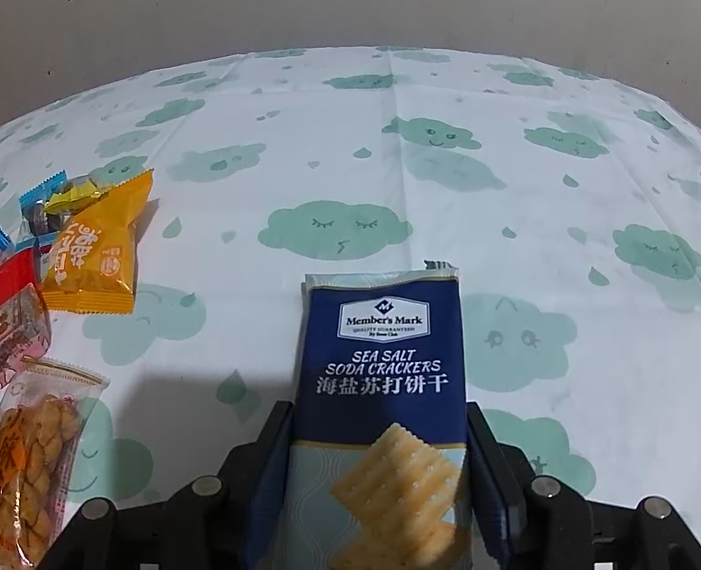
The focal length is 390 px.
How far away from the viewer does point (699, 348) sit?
0.432 ft

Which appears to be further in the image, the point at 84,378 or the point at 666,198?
the point at 666,198

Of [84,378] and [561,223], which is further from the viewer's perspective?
[561,223]

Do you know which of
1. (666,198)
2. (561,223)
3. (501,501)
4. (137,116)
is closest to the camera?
(501,501)

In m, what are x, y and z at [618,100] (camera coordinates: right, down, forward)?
(0.307, -0.223, 0.344)

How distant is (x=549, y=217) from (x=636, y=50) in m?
1.224

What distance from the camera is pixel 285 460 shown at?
98 mm

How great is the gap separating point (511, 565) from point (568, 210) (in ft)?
0.634

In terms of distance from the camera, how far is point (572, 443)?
0.114 m

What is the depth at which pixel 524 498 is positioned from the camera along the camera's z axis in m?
0.068

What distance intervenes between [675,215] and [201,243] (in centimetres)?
29.9

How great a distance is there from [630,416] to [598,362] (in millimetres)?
27

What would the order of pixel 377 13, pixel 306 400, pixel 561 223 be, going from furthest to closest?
1. pixel 377 13
2. pixel 561 223
3. pixel 306 400

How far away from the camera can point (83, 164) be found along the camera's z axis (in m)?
0.270

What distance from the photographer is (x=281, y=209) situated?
0.661ft

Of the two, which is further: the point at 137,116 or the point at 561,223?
the point at 137,116

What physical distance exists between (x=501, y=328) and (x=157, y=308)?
0.147m

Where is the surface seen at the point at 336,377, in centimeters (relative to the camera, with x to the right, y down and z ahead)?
(-0.4, 2.8, 11.5)

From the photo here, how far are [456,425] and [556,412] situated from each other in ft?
0.171

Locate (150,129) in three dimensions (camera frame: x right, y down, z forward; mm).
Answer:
(-176, -137, 294)

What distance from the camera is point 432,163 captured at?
227 mm

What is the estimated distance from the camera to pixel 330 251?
179mm

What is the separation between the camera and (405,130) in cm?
25.6
